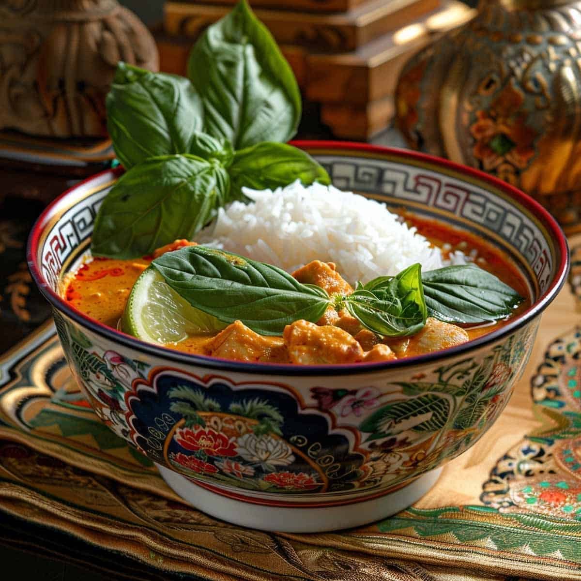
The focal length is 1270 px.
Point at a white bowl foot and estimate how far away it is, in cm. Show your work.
Location: (297, 513)
Opposite edges: (165, 480), (418, 499)
Apparent size = sqrt((418 - 165)^2 + (499 - 480)^2) = 254 px
True size: about 9.0 cm
Depth = focal length * true size / apparent size = 1270 * 9.0 / 254 = 45.0 cm
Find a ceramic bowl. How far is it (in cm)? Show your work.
Location: (309, 410)
Opposite edges: (98, 414), (557, 292)
Apparent size = sqrt((557 - 98)^2 + (414 - 292)^2) = 475 px
True size: about 16.0 cm
Depth = focal length * true size / apparent size = 1270 * 16.0 / 475 = 42.8 cm
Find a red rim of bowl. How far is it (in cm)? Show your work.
Location: (323, 368)
Opposite edges: (51, 303), (567, 258)
Apparent size = sqrt((567 - 51)^2 + (303 - 258)^2) = 518 px
True size: about 17.2 cm
Depth = focal length * true size / apparent size = 1270 * 17.2 / 518 = 42.2 cm
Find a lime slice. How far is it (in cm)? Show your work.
Location: (162, 313)
Opposite edges: (128, 299), (221, 329)
Apparent size = sqrt((221 - 128)^2 + (329 - 299)^2) = 98 px
True size: about 3.5 cm
Depth = focal length * true size / apparent size = 1270 * 3.5 / 98 = 45.4 cm
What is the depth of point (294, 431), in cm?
40.8
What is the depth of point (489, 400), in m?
0.43
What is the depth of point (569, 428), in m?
0.51
